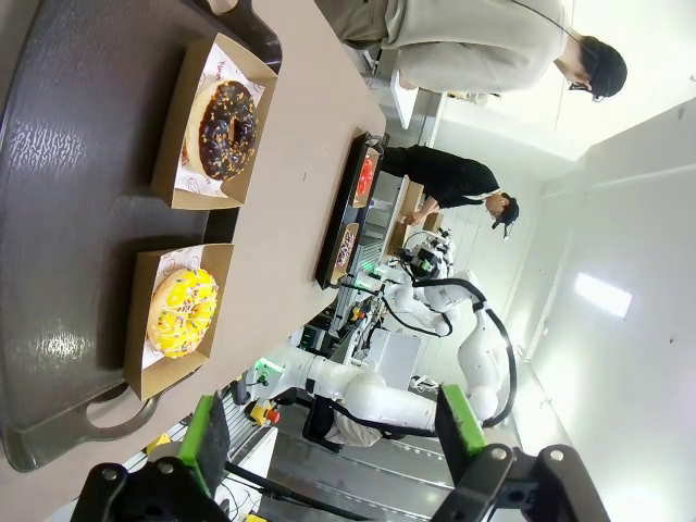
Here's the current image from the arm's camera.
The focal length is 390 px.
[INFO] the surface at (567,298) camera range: 3.333 m
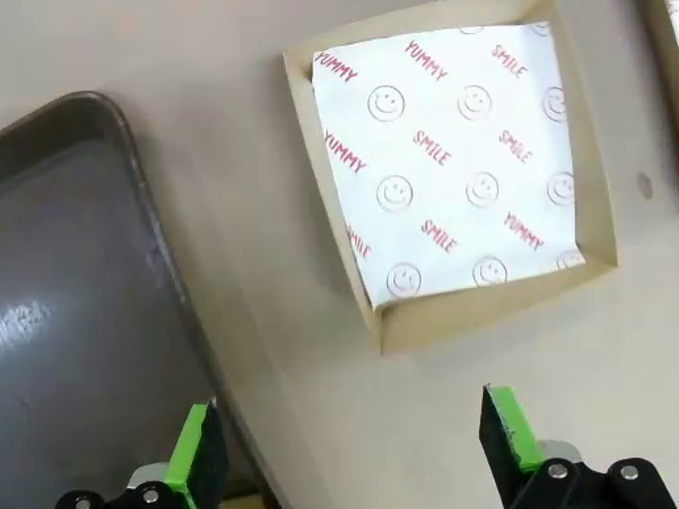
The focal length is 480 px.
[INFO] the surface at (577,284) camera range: 0.216 m
